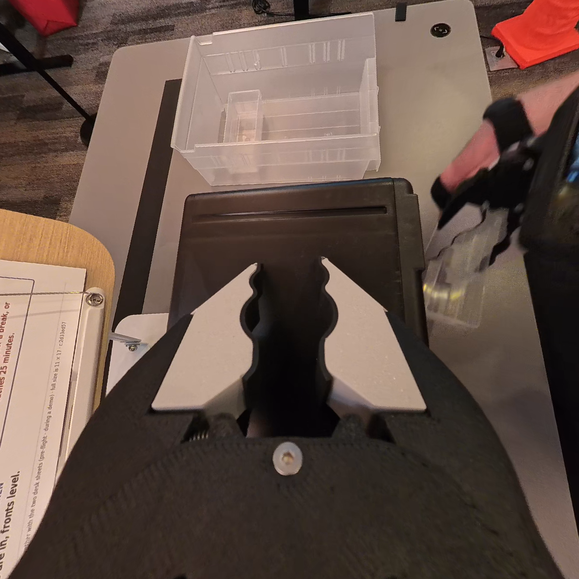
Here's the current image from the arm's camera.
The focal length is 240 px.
The image puts the spot at pixel (237,309) at a depth of 9.6 cm.
Of the spot at pixel (320,272) and the spot at pixel (499,42), the one sitting further away is the spot at pixel (499,42).
From the lens, the spot at pixel (36,310) is about 19.9 cm away.
Compared with the spot at pixel (27,420), the spot at pixel (334,124) is farther from the lens by 25.3 cm.
A string stretched from the spot at pixel (320,272) to the spot at pixel (334,124) would measure 42.8 cm.
Seen from the camera, the spot at pixel (6,23) lies at a depth of 184.0 cm.
